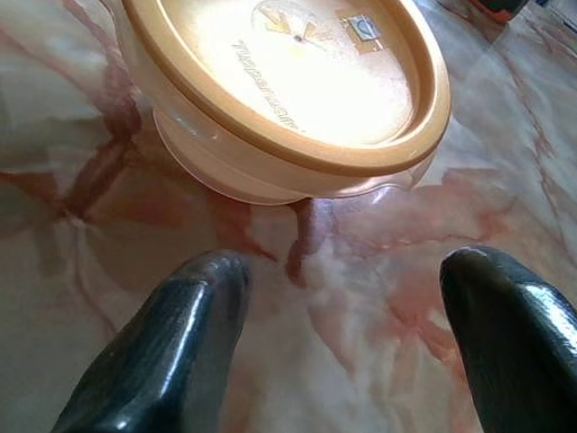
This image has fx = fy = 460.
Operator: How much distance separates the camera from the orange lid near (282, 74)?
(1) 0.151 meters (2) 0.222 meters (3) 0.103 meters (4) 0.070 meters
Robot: (1)
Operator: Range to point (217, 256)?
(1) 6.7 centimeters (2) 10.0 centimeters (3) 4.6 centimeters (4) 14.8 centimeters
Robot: (2)
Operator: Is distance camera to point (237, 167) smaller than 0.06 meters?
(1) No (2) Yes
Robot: (1)
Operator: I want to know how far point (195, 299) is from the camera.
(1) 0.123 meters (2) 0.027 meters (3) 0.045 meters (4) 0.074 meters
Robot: (4)
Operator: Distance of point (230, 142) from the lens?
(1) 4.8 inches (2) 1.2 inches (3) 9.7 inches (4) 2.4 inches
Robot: (1)
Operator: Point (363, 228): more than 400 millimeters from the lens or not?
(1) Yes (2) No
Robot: (2)
